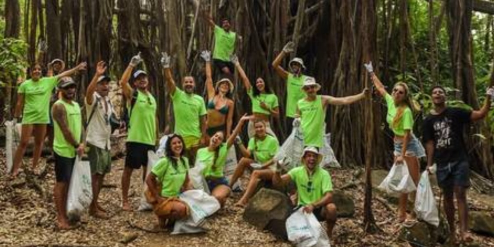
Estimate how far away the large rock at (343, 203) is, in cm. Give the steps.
Endpoints: (342, 191), (342, 217)
True size: about 27.8 cm
Apparent size = 217 - 191 = 26 px
Focal length: about 620 px
Distance from the camera = focal length * true size / apparent size = 620 * 27.8 / 26 = 662.9 cm
